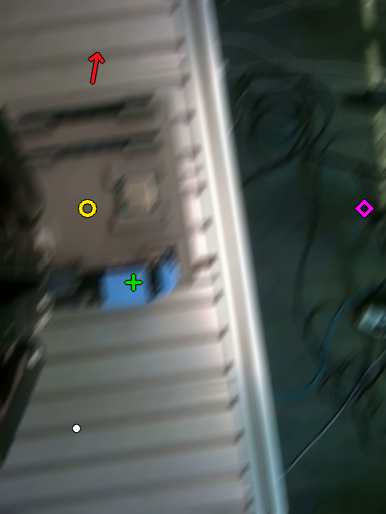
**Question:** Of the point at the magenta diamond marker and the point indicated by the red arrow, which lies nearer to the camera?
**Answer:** point indicated by the red arrow

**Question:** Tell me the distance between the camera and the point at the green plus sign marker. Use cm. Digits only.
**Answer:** 18.8

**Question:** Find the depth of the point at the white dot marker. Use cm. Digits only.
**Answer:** 35.1

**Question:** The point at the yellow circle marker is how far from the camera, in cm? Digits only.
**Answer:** 33.6

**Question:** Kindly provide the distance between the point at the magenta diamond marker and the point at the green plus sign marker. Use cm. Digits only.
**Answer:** 124.6

